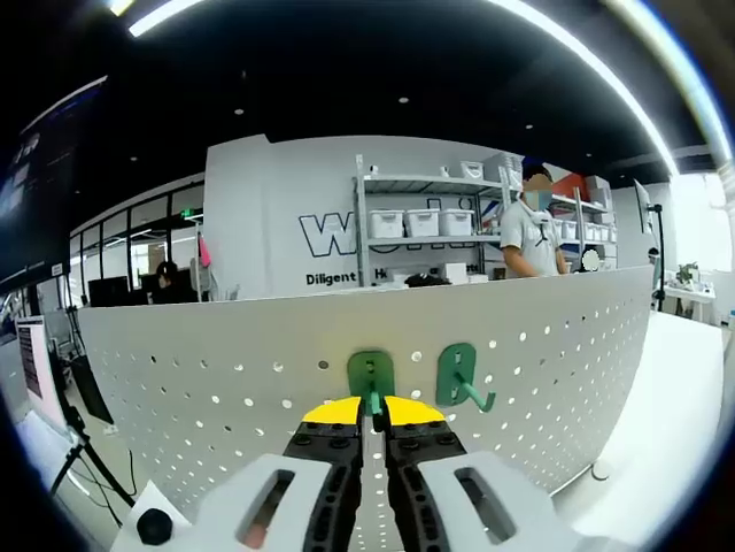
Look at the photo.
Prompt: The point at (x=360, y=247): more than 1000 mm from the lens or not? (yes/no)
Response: Yes

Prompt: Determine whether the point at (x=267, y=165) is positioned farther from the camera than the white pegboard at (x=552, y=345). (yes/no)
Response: Yes

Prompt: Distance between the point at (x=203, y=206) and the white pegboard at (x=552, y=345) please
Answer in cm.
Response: I'd say 299.7 cm.

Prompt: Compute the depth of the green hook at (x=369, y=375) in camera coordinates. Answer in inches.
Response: That's 5.0 in.

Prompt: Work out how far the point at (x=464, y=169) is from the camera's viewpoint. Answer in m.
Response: The camera is 2.213 m from the point at (x=464, y=169).

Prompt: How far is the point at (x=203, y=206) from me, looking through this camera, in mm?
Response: Approximately 2177 mm.

